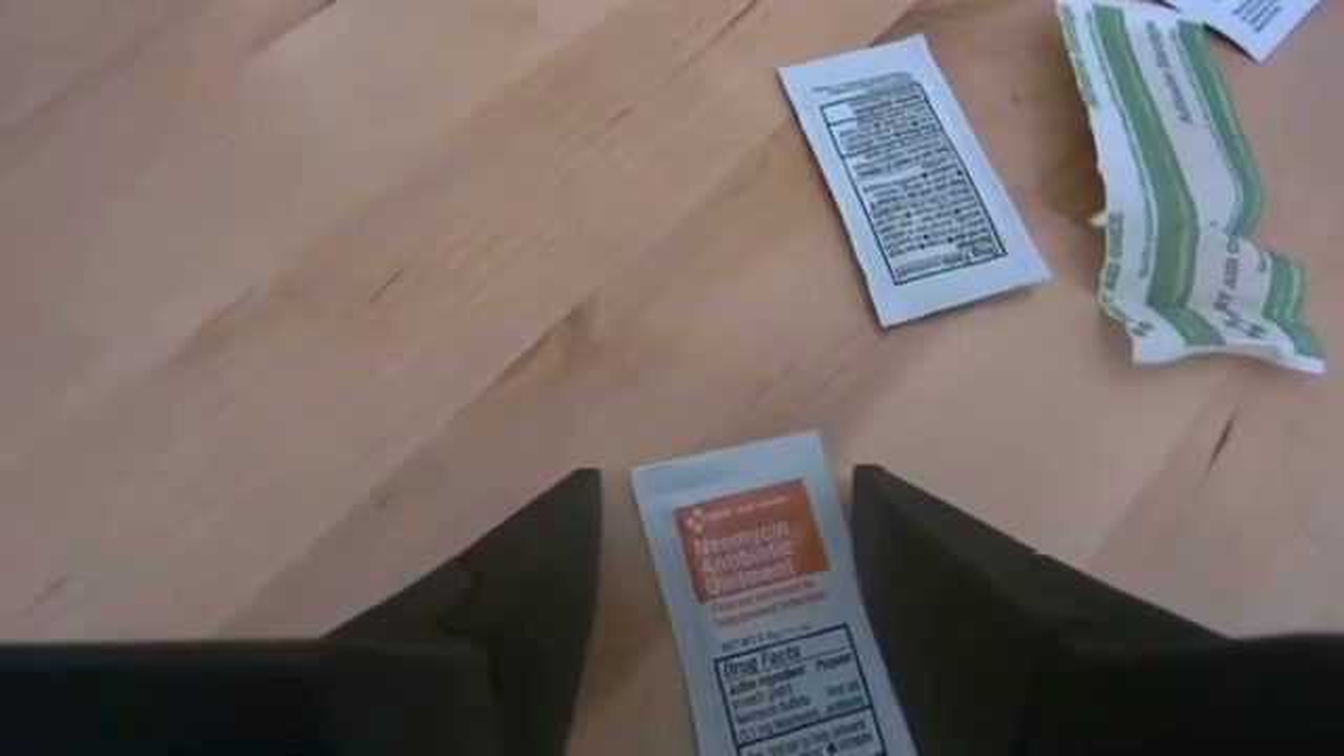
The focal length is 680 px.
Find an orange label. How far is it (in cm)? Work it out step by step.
Location: (750, 540)
Endpoints: (685, 556), (813, 523)
Apparent span = sqrt((813 - 685)^2 + (556 - 523)^2) = 132 px
Actual span: about 2.1 cm
Distance = focal length * actual span / apparent span = 680 * 2.1 / 132 = 10.8 cm
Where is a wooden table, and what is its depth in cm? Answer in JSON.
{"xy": [316, 274], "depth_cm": 12.2}
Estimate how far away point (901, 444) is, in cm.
11.4
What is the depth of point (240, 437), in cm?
11.3
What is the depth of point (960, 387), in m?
0.117
